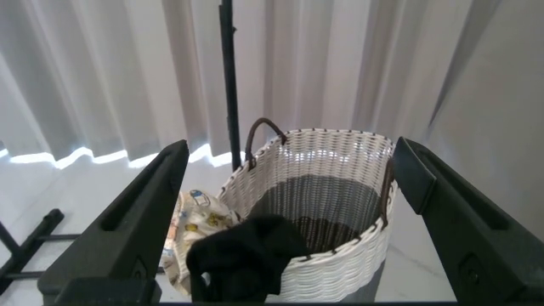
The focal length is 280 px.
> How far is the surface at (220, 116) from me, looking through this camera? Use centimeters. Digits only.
122.1
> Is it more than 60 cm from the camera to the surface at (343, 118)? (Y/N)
Y.
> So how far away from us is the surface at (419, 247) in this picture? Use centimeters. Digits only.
97.6
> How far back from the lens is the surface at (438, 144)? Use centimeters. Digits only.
129.5
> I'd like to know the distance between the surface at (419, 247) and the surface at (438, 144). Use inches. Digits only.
22.2
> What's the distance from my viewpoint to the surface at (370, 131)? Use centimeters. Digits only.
133.6
